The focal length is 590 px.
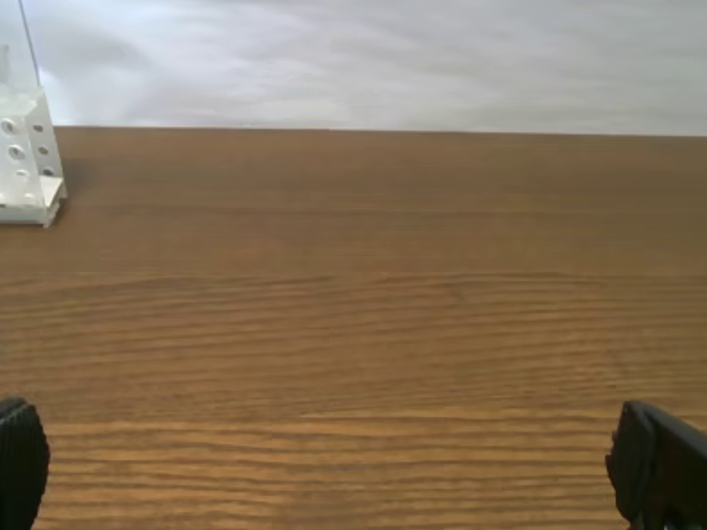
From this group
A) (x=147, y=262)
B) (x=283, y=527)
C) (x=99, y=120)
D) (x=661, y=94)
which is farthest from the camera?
(x=661, y=94)

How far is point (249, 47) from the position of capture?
1.850ft

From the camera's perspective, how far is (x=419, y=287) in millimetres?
409

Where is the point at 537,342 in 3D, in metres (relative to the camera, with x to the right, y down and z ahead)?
(0.115, 0.049, 0.373)

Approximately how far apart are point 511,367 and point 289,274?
159mm

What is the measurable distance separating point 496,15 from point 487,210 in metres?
0.215

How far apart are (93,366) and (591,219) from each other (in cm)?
40.8

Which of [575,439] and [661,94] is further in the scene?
[661,94]

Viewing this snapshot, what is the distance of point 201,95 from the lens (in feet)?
1.914

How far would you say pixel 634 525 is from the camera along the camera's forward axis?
9.1 cm

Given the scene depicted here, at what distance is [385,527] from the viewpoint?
262 mm

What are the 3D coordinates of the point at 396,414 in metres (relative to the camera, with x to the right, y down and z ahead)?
(0.023, 0.080, 0.315)

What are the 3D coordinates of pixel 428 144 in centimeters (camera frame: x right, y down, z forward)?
(7.7, -12.6, 60.9)

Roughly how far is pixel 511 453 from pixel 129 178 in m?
0.381

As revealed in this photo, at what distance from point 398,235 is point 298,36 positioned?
9.48 inches

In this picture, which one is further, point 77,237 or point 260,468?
point 77,237

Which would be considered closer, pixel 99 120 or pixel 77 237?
pixel 77 237

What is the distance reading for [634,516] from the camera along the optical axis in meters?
0.090

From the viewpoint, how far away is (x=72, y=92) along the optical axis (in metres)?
0.562

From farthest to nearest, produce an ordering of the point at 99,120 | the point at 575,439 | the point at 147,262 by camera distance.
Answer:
the point at 99,120 > the point at 147,262 > the point at 575,439

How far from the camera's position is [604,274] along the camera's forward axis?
442mm

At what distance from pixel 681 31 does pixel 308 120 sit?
39.8cm

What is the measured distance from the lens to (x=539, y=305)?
0.404 metres
